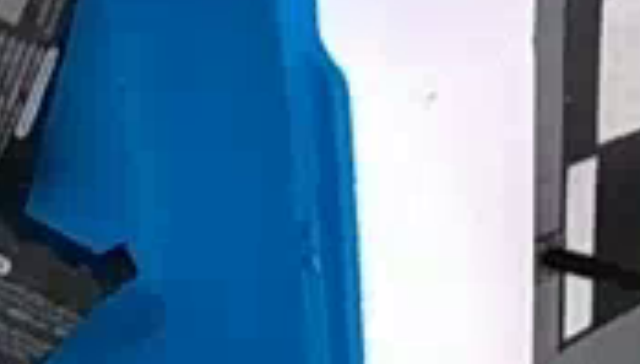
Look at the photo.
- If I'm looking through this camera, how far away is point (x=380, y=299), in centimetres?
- 34.3 centimetres
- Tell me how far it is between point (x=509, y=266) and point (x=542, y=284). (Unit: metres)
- 1.455 metres
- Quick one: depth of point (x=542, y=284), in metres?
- 1.788 metres
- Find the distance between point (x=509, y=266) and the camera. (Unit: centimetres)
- 39.8 centimetres
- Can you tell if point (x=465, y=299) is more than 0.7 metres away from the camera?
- no
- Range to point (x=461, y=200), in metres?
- 0.367 metres
